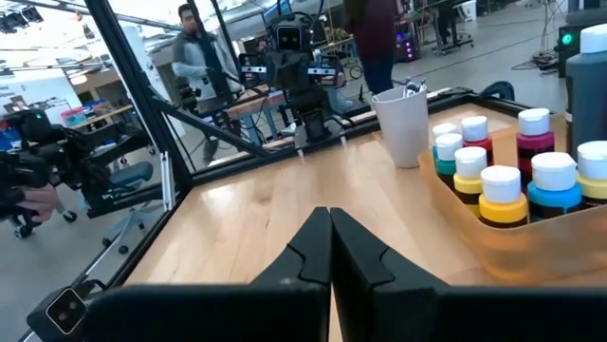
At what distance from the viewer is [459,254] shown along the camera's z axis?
31.6 cm

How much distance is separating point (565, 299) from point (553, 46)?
5216 millimetres

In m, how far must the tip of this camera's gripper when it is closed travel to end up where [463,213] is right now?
0.234

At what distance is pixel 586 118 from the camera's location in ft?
1.082

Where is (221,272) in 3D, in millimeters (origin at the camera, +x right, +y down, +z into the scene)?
(-109, 140, 416)

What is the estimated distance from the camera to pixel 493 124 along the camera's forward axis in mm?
570

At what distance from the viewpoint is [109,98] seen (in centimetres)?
469.7

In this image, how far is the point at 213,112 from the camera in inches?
82.74

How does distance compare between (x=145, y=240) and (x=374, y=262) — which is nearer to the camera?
(x=374, y=262)

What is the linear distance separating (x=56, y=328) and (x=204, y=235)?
22.1 centimetres

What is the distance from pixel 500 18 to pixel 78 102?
708.8 centimetres

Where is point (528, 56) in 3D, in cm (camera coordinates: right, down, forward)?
(289.2, -142.9, 389.0)

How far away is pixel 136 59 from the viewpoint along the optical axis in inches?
27.15

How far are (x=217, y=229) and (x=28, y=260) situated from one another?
3.487 meters

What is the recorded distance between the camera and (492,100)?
24.98 inches

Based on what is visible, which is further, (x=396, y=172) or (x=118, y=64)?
(x=118, y=64)

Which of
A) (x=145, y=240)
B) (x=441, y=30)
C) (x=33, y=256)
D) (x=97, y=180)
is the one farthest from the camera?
(x=441, y=30)

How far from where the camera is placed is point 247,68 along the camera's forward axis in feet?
1.855

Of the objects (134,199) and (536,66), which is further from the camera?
(536,66)

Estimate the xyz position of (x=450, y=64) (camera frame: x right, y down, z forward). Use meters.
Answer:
(2.271, -1.594, 4.667)

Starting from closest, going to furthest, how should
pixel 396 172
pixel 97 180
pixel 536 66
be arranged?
pixel 396 172
pixel 97 180
pixel 536 66

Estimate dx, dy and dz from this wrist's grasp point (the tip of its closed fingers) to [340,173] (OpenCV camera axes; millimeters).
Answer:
(62, -10, 477)

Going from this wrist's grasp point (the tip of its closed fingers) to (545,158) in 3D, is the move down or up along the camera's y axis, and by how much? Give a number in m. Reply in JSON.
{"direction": "up", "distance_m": 0.027}

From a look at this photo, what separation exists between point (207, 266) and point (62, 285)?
2.544 metres

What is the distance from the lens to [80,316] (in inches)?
15.39

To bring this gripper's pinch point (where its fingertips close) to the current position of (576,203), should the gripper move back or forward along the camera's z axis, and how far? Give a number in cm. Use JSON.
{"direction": "forward", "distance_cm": 12.9}

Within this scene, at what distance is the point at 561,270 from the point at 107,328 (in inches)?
12.74
